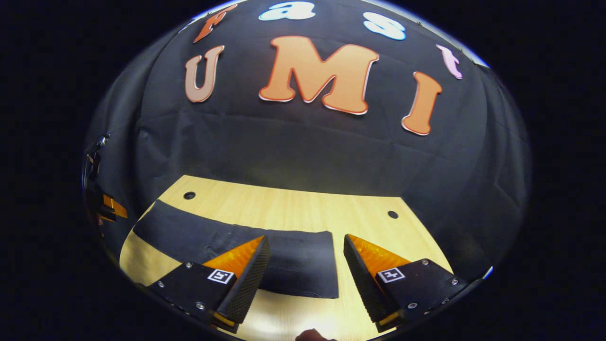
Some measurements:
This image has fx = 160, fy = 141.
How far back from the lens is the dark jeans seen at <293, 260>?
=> The camera is 300 mm from the dark jeans seen at <293, 260>.
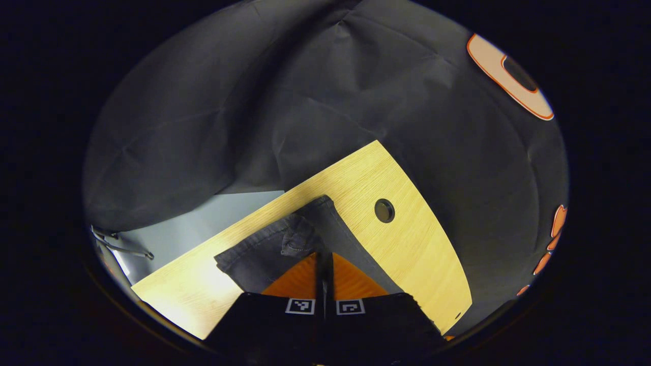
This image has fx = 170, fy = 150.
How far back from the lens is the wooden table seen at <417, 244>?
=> The camera is 318 mm from the wooden table seen at <417, 244>.
